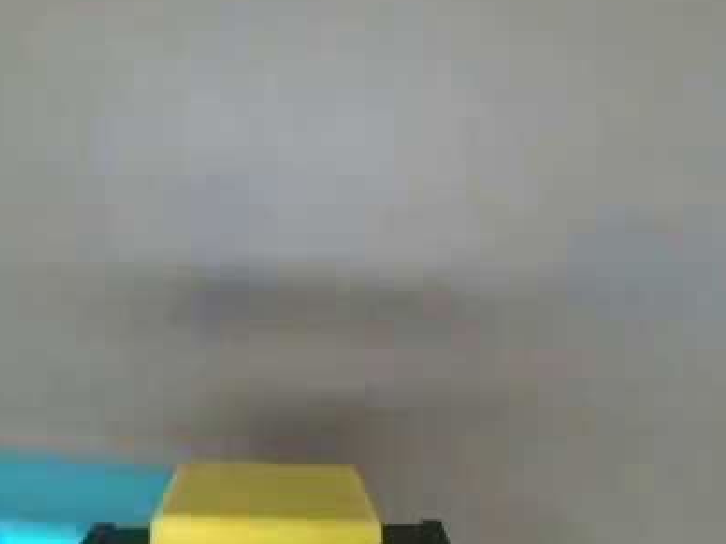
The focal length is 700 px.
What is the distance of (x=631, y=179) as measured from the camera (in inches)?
14.74

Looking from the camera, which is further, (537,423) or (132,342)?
(537,423)

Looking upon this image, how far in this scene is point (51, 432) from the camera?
0.358 metres

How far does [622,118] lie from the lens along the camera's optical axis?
37.1cm

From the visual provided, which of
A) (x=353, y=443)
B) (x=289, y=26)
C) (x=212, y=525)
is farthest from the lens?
(x=353, y=443)

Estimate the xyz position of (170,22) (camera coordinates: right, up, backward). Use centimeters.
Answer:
(-9.5, 12.2, -34.5)

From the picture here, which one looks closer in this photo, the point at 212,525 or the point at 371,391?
the point at 212,525

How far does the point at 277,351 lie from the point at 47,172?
14.8 centimetres

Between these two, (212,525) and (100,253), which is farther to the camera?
(100,253)

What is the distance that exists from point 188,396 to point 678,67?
302 mm

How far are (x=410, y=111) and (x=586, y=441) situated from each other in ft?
0.661

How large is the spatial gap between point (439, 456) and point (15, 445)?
230mm

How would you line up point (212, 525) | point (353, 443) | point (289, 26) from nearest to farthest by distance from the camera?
1. point (212, 525)
2. point (289, 26)
3. point (353, 443)

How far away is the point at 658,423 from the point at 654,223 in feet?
0.360

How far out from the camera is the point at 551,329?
0.378m

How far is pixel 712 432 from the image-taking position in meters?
0.393

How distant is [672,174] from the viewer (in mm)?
376

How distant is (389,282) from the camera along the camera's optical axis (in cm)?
36.8

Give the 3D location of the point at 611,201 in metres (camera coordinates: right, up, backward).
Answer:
(0.128, 0.036, -0.374)

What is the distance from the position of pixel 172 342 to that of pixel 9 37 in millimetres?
170

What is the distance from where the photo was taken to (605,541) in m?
0.394

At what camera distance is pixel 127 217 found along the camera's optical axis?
13.84 inches

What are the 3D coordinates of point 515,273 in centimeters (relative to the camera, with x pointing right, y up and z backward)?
(7.9, -0.2, -37.4)
